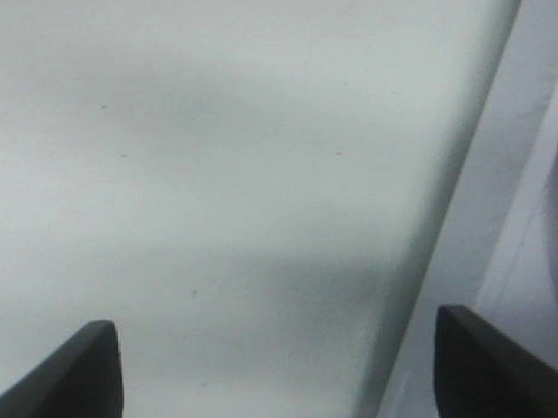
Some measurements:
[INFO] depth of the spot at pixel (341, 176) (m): 0.21
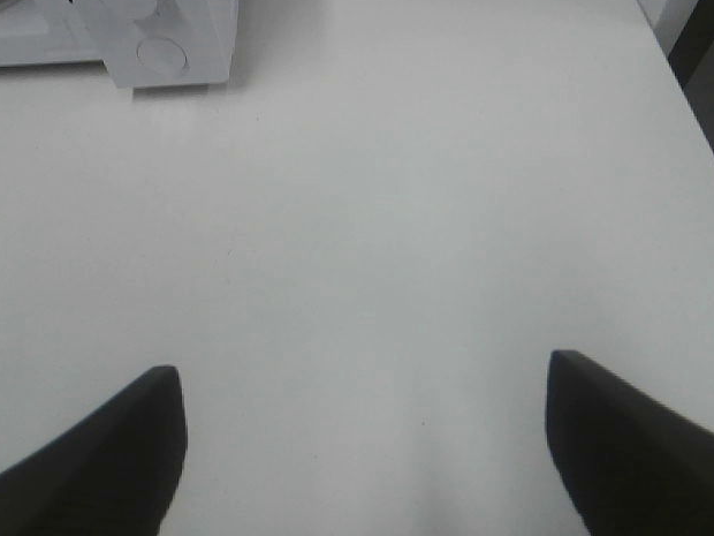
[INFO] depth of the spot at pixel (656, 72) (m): 0.49
